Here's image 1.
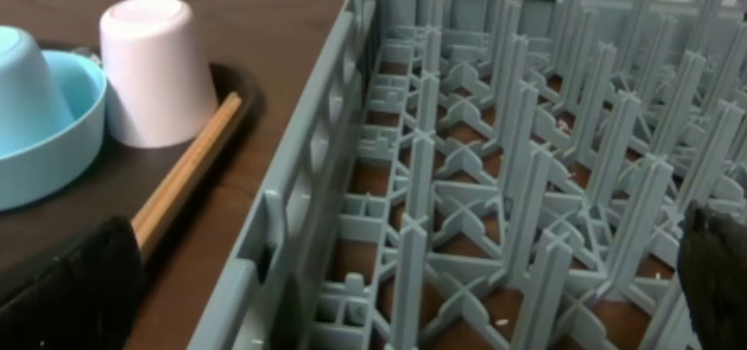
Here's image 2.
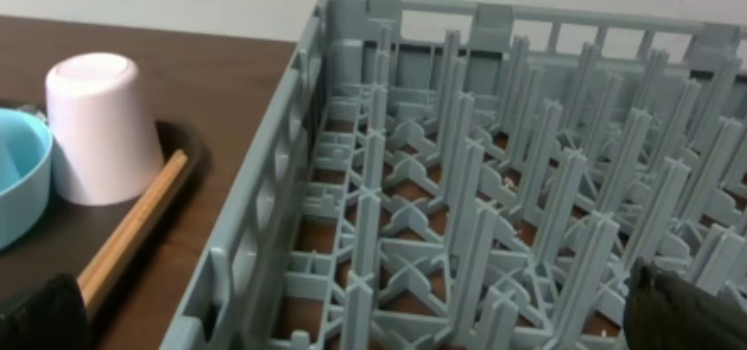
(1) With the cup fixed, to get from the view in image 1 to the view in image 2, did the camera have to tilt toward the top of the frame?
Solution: yes
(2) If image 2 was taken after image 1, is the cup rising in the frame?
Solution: no
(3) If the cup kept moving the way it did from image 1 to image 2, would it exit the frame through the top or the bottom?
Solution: the bottom
